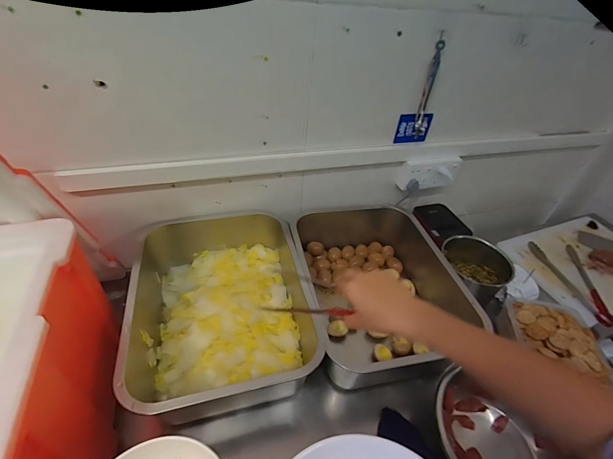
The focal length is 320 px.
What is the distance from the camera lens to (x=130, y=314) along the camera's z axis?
1.890 feet

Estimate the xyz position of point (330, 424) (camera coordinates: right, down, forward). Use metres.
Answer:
(0.054, 0.428, 0.700)

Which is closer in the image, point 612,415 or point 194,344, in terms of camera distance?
point 612,415

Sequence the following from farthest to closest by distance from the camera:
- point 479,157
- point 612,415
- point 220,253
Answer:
point 479,157 → point 220,253 → point 612,415

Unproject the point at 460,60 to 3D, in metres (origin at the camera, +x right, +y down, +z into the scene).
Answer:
(0.563, -0.620, 1.169)

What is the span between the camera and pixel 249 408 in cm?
62.4

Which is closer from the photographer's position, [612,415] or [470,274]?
[612,415]

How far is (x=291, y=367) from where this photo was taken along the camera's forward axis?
652 mm

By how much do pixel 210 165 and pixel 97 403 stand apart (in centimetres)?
48.6

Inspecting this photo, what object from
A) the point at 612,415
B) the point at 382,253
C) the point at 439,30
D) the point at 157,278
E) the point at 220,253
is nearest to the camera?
the point at 612,415

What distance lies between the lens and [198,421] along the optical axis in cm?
59.0

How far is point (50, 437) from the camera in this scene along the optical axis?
361mm

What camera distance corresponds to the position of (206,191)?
749 millimetres

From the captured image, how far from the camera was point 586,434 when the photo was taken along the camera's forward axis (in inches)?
12.19

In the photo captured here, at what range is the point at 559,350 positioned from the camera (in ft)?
2.132

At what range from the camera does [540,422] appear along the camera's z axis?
0.336 meters

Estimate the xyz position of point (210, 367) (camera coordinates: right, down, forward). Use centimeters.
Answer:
(-19.2, 27.6, 63.7)

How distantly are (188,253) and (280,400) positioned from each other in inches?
16.71

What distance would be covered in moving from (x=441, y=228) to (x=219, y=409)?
0.734 meters

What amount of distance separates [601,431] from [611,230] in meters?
1.093

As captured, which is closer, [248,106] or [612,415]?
[612,415]

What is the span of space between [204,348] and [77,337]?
249 millimetres

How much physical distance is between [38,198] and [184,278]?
0.405m
